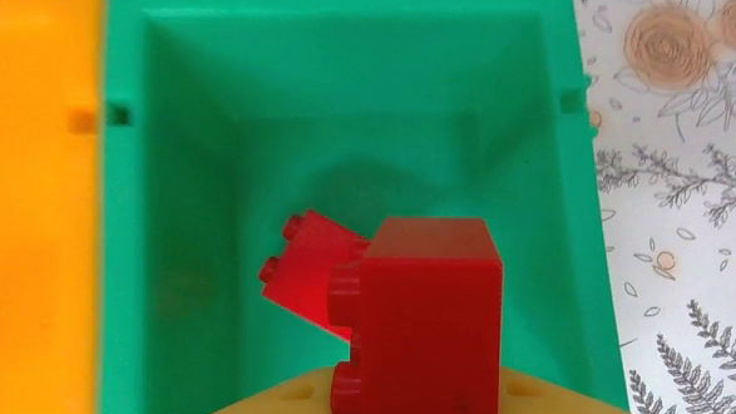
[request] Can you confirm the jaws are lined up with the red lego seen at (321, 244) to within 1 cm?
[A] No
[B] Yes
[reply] [A]
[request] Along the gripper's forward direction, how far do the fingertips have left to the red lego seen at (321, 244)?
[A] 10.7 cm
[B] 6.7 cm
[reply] [B]
